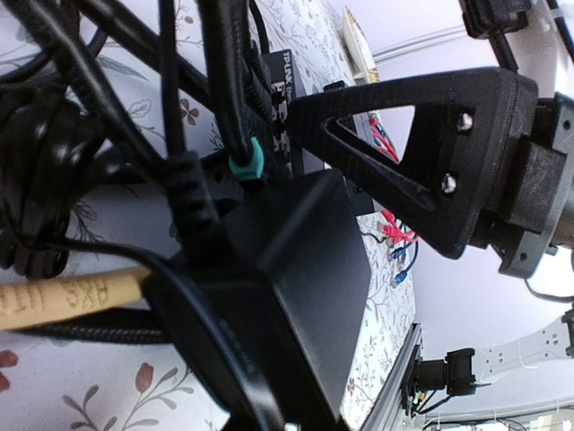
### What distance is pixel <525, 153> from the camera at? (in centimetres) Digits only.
7.2

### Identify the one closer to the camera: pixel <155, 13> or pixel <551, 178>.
pixel <551, 178>

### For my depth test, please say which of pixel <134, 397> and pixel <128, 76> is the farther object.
pixel <128, 76>

